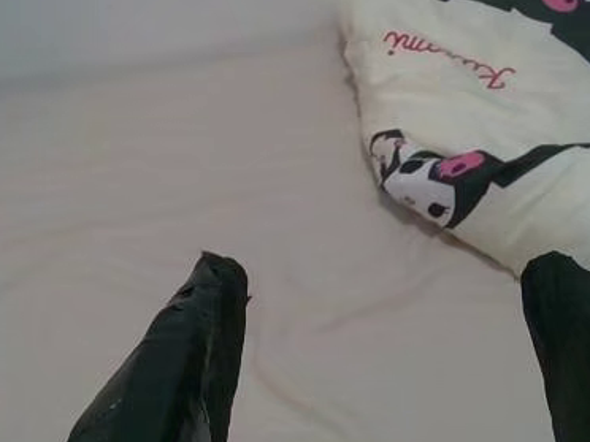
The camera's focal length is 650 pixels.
> How do point [479, 111] and point [481, 152] compare, which is closer to the camera?
point [481, 152]
> How do point [305, 249] and point [317, 100] compare, which is closer to the camera?
point [305, 249]
> How do point [302, 259] and point [294, 100] compare, which is closer to the camera?
point [302, 259]
> How much distance separates the camera from point [538, 16]?
0.753 m
